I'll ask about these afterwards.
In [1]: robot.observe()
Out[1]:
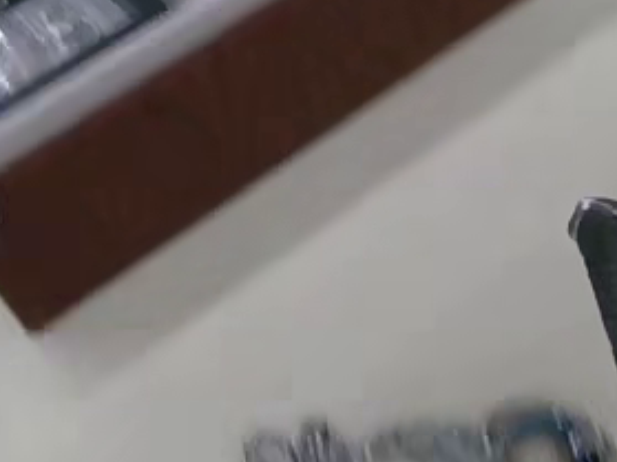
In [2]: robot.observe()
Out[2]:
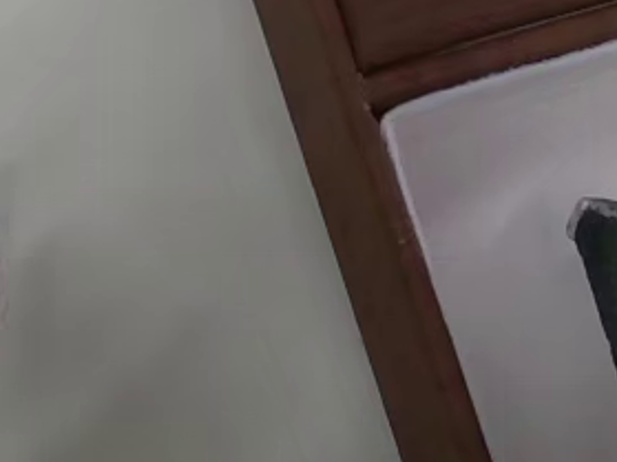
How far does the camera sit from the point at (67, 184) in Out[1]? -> Roughly 178 mm
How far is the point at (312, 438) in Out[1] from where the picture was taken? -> Roughly 182 mm
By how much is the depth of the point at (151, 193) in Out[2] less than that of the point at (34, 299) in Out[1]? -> 78 mm
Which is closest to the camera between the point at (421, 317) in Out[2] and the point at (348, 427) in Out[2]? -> The point at (421, 317) in Out[2]
